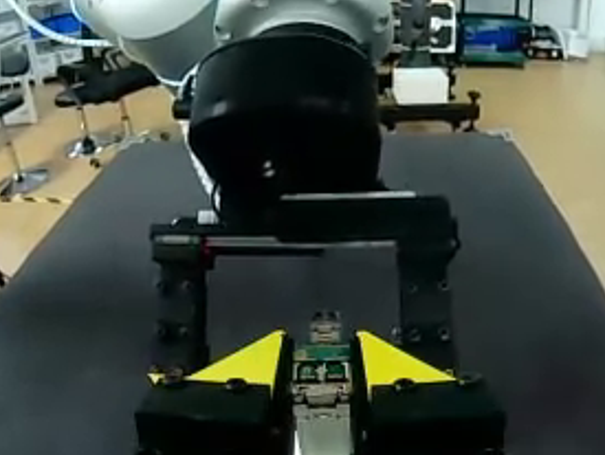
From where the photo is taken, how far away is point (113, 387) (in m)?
0.377

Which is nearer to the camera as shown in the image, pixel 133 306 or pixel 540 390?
pixel 540 390

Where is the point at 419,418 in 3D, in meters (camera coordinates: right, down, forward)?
(0.020, 0.035, 0.078)

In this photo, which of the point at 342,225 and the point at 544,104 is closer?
the point at 342,225

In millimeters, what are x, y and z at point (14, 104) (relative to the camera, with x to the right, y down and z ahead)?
(-1659, -640, 2215)

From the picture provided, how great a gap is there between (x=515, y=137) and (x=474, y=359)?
7.631 feet

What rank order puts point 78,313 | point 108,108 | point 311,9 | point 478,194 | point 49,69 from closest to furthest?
point 311,9 < point 78,313 < point 478,194 < point 108,108 < point 49,69

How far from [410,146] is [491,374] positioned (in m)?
0.439

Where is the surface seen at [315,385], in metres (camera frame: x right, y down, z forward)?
(0.003, 0.044, 0.124)

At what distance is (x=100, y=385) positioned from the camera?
37.9 centimetres

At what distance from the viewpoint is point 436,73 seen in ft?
7.011

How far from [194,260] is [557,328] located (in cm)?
34.7

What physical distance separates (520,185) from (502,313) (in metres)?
0.249

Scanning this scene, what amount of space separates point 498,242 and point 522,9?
4.109 meters

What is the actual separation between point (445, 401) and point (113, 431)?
345mm

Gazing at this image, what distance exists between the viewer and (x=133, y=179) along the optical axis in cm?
70.0

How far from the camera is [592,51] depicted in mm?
3759

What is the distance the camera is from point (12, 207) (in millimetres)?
2230

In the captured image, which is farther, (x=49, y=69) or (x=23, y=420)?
(x=49, y=69)

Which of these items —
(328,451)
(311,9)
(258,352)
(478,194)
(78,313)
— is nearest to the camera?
(258,352)

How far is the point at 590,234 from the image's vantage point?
160.5cm

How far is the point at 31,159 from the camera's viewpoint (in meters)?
2.756

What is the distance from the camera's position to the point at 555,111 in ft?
8.599
